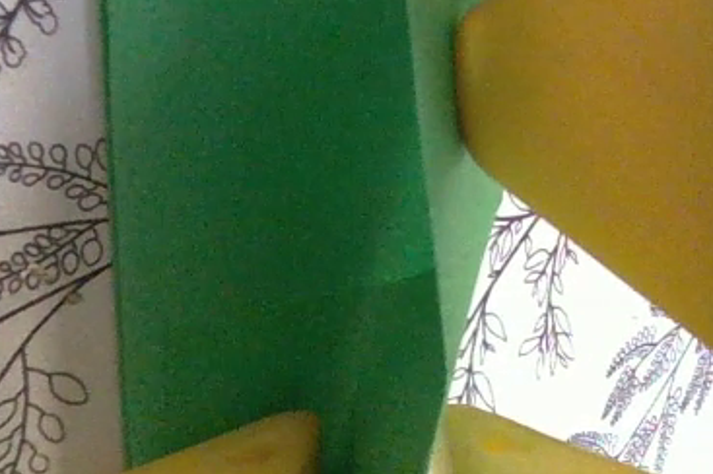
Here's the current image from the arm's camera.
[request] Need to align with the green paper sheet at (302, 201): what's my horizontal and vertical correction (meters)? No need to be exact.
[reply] Translate 0.01 m left and 0.03 m up.
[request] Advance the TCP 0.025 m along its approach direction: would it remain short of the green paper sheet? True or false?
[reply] False.
